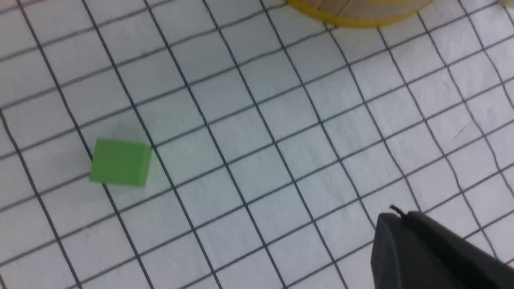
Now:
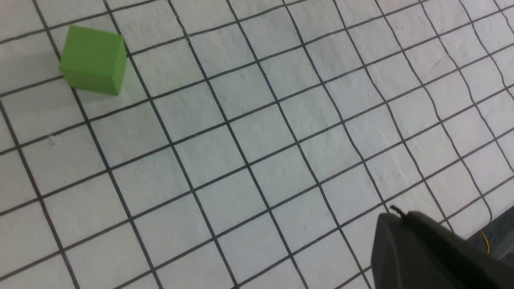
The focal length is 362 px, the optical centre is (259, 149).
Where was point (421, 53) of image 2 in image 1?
[445, 120]
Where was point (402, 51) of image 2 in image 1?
[424, 121]
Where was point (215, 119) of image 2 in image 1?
[234, 202]
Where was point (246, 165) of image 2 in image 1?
[264, 245]
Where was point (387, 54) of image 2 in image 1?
[408, 125]
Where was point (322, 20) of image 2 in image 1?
[340, 96]
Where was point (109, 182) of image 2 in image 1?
[138, 267]
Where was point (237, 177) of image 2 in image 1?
[254, 257]
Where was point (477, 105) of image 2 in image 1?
[502, 172]
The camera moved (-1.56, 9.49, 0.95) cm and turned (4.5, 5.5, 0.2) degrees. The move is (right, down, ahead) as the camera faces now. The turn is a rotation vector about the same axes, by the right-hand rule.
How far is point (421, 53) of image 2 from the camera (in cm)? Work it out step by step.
In image 1: (445, 120)
Lens distortion: small
Without the rotation = (445, 120) rotated by (-4.5, -5.5, -0.2) degrees = (402, 149)
Disparity in y = 149 − 53 = 96 px
Pixels from centre = 149 − 149 = 0 px
Depth = (focal length × move down − pixels from centre × move ahead) ÷ disparity = (362 × 9.49 − 0 × 0.95) ÷ 96 = (3435.38 − 0) ÷ 96 = 3435.38 ÷ 96 = 35.8 cm
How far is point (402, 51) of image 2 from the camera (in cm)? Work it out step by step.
In image 1: (424, 121)
Lens distortion: small
Without the rotation = (424, 121) rotated by (-4.5, -5.5, -0.2) degrees = (383, 150)
Disparity in y = 150 − 51 = 99 px
Pixels from centre = 150 − 149 = 1 px
Depth = (focal length × move down − pixels from centre × move ahead) ÷ disparity = (362 × 9.49 − 1 × 0.95) ÷ 99 = (3435.38 − 0.95) ÷ 99 = 3434.43 ÷ 99 = 34.7 cm
